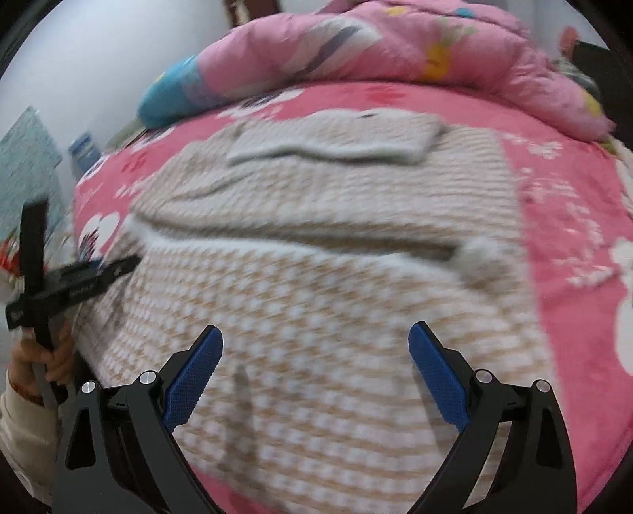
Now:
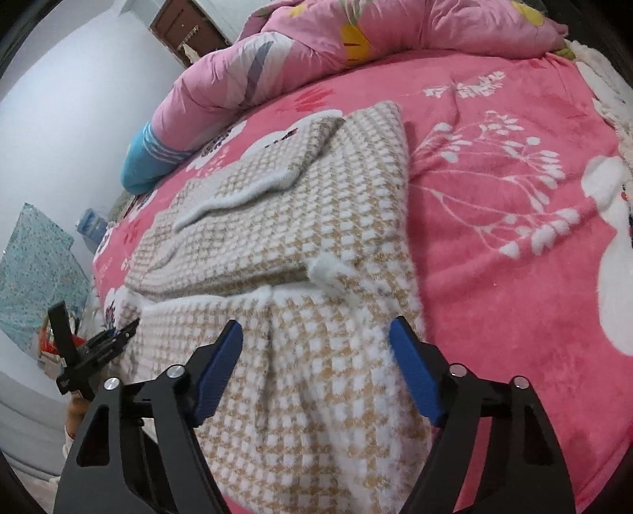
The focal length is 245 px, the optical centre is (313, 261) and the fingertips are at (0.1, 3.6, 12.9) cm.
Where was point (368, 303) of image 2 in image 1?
[519, 290]
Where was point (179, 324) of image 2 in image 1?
[238, 272]
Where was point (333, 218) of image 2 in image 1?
[479, 208]
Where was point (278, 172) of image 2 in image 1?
[409, 144]
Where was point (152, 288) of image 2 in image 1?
[179, 219]
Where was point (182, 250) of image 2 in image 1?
[245, 184]
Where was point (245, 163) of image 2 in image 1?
[341, 123]
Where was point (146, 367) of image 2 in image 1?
[144, 321]
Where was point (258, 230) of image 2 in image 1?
[381, 192]
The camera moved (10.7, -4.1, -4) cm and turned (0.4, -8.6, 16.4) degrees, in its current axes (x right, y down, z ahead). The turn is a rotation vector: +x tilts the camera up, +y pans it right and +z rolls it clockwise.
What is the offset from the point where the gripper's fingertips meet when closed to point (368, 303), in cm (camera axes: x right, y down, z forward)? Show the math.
In image 1: (519, 290)
Lens distortion: too large to triangulate
Estimated depth ≈ 13.2 cm
Right of the camera = (x - centre x) × depth / focal length = (368 - 313) × 13.2 / 245 = 3.0 cm
Down from the camera = (y - centre y) × depth / focal length = (303 - 261) × 13.2 / 245 = 2.3 cm
Offset = (right, down, depth) - fingertips = (3.0, 2.3, 13.2) - (0.1, 3.6, 12.9) = (2.9, -1.3, 0.3) cm
Between the fingers? maybe
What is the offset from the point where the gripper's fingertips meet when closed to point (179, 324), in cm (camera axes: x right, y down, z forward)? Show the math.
In image 1: (238, 272)
Lens distortion: too large to triangulate
Estimated depth ≈ 19.9 cm
Right of the camera ≈ -12.6 cm
Down from the camera ≈ 5.9 cm
Offset = (right, down, depth) - fingertips = (-12.6, 5.9, 19.9) - (0.1, 3.6, 12.9) = (-12.7, 2.3, 7.0) cm
Between the fingers? no
